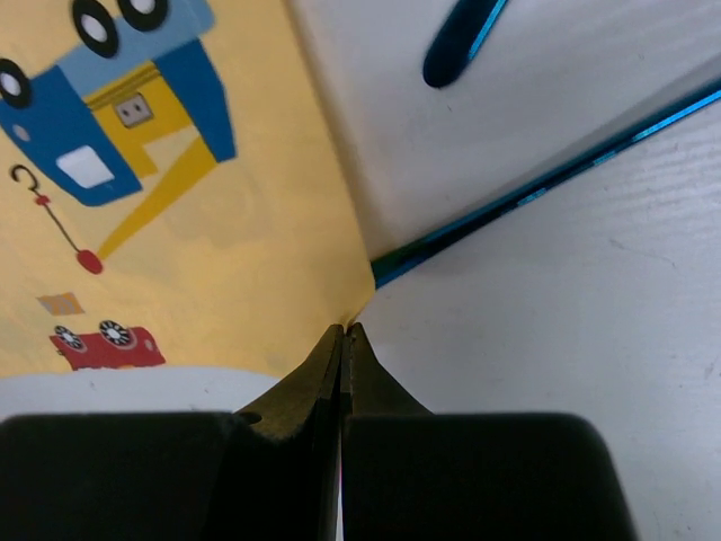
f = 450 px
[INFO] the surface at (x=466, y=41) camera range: 114 millimetres
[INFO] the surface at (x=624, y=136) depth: 115 millimetres
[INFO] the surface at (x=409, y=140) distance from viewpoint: 134 millimetres
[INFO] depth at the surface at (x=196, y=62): 139 millimetres
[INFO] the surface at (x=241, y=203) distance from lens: 166 millimetres
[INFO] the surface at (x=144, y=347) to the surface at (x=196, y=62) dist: 171 millimetres
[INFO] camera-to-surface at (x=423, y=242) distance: 153 millimetres
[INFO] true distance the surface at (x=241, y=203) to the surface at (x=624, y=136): 124 millimetres
